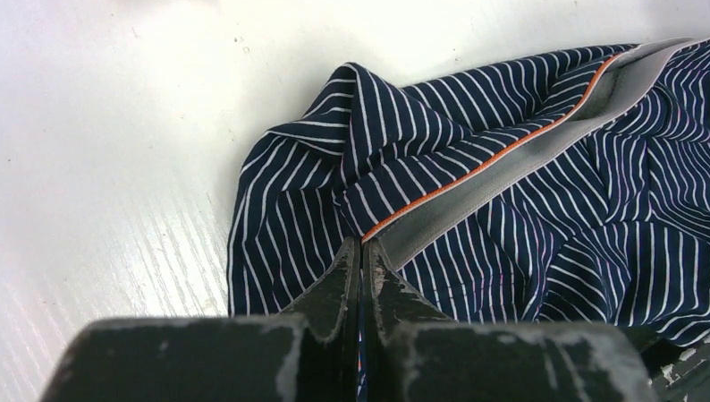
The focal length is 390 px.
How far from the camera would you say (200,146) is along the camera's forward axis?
6.49 inches

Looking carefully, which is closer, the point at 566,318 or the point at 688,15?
the point at 566,318

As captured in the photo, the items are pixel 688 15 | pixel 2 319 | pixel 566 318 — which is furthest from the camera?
pixel 688 15

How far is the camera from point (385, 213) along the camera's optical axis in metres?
0.142

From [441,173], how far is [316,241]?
2.31 inches

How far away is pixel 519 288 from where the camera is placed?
18.3cm

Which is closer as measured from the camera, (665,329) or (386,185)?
(386,185)

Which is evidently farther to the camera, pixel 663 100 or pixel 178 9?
pixel 663 100

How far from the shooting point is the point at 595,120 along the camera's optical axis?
17.1cm

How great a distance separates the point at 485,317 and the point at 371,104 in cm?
11.1

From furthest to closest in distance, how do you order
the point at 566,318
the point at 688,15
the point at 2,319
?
the point at 688,15, the point at 566,318, the point at 2,319

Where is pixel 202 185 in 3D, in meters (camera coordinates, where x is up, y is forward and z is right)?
(0.006, 0.164, -0.064)

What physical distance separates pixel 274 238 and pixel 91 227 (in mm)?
71

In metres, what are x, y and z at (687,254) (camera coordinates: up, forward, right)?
(-0.028, 0.192, 0.171)

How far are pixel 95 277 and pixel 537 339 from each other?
0.170 m

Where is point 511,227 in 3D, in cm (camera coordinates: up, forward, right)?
(-1.3, 17.9, 7.4)

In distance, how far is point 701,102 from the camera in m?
0.213

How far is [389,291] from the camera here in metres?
0.092

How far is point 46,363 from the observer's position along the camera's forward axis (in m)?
0.149

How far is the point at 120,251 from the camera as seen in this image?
0.156m

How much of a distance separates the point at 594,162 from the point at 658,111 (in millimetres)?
45

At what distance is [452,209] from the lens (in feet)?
0.517

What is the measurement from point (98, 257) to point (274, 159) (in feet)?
0.258
